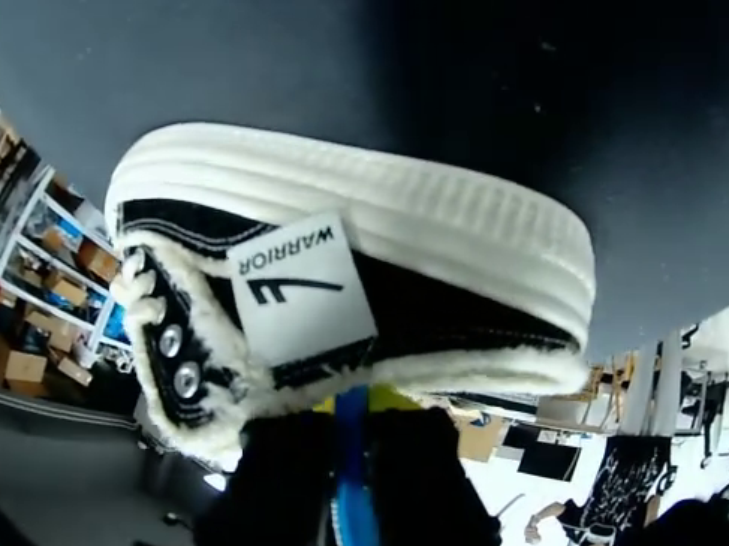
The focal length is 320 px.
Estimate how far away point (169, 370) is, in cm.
8.9
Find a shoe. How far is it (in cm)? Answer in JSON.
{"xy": [476, 267], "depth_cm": 7.6}
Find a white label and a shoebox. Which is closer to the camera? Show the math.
White label: pixel (297, 284), depth ≈ 8.3 cm
Shoebox: pixel (93, 256), depth ≈ 209.9 cm
Compare the depths: 8.3 < 209.9
Answer: white label
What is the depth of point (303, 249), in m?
0.084
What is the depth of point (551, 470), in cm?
188.4
